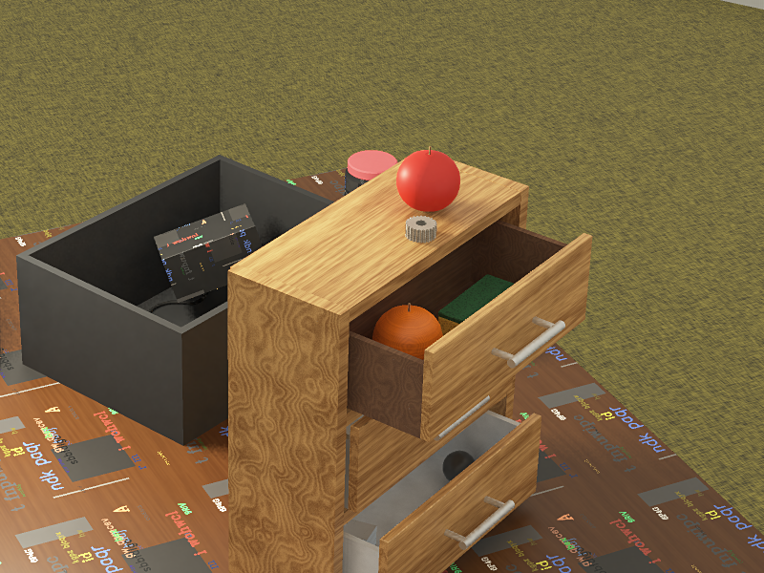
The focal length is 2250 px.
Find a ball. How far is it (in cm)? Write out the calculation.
Position in the image: (456, 463)
Opposite edges: (443, 472), (467, 452)
Span in the image = sqrt((467 - 443)**2 + (472 - 452)**2) = 31 px
Real span ~ 3.9 cm
Distance = focal length * real span / span in the image = 2250 * 3.9 / 31 = 283.1 cm
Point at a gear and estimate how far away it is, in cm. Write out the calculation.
Position in the image: (420, 229)
Opposite edges: (405, 229), (435, 229)
Span in the image = 435 - 405 = 30 px
Real span ~ 3.4 cm
Distance = focal length * real span / span in the image = 2250 * 3.4 / 30 = 255.0 cm
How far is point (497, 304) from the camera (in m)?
2.46
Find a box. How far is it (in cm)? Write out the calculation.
Position in the image: (206, 251)
Opposite edges: (165, 270), (257, 236)
Span in the image = sqrt((257 - 165)**2 + (270 - 236)**2) = 98 px
Real span ~ 13.6 cm
Distance = focal length * real span / span in the image = 2250 * 13.6 / 98 = 312.2 cm
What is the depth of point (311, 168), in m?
5.45
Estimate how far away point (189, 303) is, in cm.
321.3
